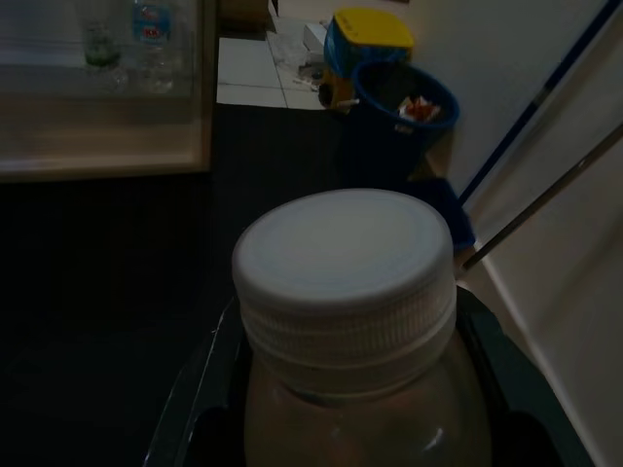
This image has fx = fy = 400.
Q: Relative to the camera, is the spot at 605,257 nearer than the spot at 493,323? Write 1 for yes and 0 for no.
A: 0
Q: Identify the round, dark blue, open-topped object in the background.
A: It is a bin with some rubbish in it.
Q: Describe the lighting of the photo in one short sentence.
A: The photo is dimly lit, with much of the scene in dark shadow.
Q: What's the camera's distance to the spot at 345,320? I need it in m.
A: 0.057
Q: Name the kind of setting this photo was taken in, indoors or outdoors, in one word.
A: Indoors
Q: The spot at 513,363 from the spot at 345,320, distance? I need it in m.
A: 0.033
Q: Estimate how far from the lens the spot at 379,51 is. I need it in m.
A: 0.899
